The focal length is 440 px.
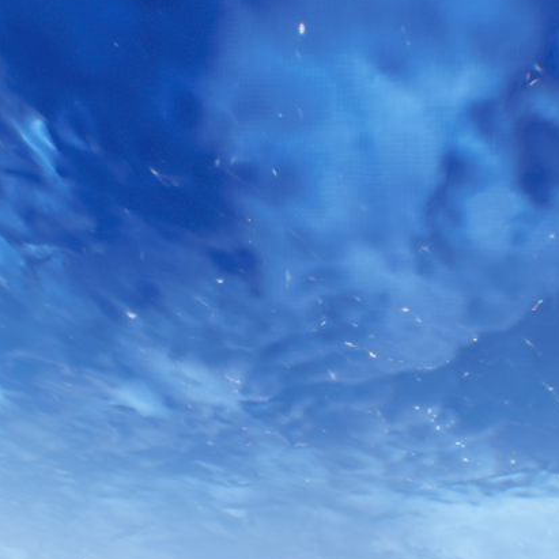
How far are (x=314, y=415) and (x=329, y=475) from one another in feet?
12.1

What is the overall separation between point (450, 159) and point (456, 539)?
51.7ft

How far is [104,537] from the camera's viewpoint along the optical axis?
2348 centimetres

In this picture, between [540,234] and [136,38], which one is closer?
[136,38]

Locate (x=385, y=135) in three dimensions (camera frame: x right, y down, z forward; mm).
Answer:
(1568, -2124, 6813)

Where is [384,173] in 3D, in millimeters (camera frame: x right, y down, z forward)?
(1649, -1657, 7199)

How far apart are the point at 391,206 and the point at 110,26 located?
497cm

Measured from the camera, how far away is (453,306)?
8.80m

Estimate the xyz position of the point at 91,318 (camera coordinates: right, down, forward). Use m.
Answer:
(-4.69, 1.01, 10.58)

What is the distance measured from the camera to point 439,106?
6.47 metres

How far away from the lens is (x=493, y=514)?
1456 centimetres

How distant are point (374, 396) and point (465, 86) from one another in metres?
7.40

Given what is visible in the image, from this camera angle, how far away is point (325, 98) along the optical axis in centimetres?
658

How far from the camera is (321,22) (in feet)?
19.6

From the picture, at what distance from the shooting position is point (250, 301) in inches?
372

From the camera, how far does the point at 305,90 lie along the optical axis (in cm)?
654

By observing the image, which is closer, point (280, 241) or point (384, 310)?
point (280, 241)

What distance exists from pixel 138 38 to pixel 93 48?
729 millimetres

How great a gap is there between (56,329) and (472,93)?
34.3ft

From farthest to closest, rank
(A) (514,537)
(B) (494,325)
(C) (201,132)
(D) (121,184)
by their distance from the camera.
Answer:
(A) (514,537) > (B) (494,325) > (D) (121,184) > (C) (201,132)

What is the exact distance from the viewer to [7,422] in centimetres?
1517

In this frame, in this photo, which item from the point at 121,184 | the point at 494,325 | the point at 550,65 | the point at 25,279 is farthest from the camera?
the point at 25,279

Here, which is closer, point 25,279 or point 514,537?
point 25,279
